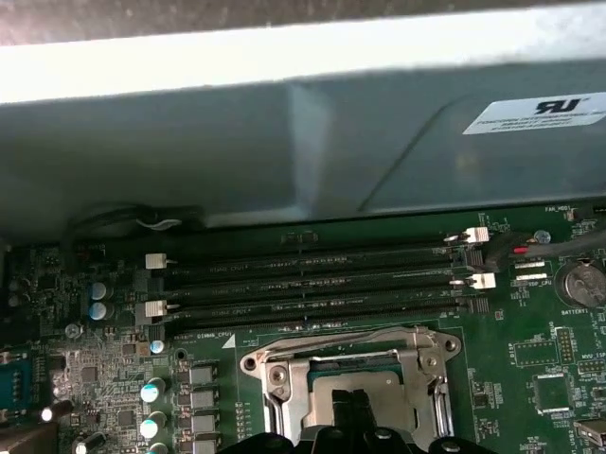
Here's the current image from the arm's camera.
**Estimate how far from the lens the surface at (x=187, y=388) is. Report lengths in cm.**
17.1 cm

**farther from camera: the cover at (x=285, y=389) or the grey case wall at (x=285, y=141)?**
the cover

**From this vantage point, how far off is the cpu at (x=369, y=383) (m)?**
0.164 m

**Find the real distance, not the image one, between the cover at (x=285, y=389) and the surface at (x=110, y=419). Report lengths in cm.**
8.2 cm

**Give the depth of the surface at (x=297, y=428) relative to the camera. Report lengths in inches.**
6.4 in

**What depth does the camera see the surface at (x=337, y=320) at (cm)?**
17.5 cm

